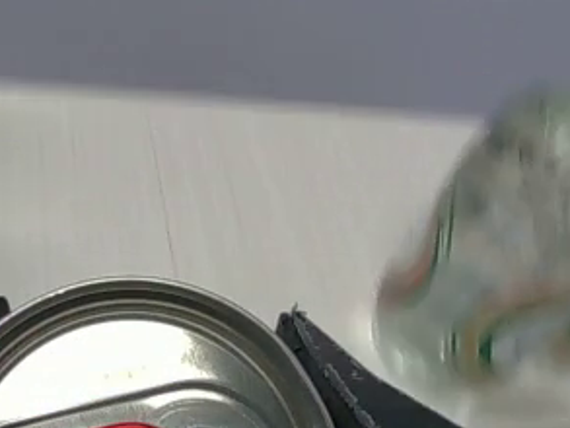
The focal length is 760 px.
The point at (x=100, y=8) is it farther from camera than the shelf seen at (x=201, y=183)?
yes
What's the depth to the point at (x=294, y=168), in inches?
about 15.8 in
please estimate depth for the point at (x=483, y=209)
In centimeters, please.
about 26.5 cm
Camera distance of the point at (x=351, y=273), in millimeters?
about 363 mm
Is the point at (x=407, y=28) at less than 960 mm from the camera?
yes
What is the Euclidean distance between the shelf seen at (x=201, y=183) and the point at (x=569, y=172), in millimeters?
about 177 mm
